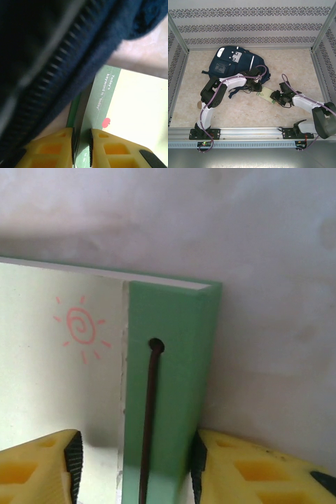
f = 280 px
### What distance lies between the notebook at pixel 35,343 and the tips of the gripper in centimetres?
4.9cm.

